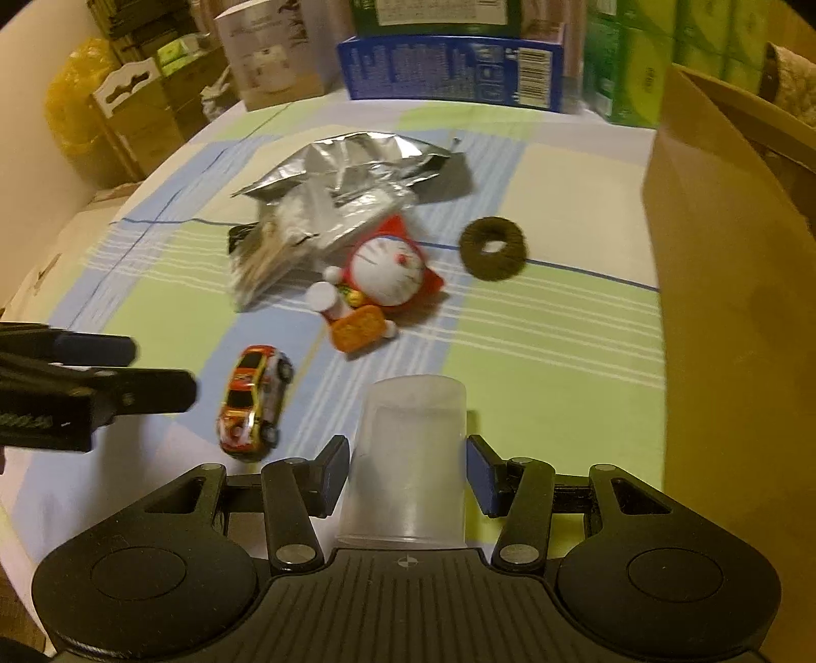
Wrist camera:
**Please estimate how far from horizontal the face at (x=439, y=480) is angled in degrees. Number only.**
21

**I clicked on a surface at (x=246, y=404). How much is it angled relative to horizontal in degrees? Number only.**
8

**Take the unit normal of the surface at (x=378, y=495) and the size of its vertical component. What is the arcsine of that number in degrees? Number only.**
80

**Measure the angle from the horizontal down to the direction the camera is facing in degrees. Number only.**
54

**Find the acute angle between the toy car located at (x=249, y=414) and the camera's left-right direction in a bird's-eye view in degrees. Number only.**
85

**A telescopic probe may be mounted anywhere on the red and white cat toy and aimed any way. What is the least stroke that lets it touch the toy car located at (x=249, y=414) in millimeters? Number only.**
27

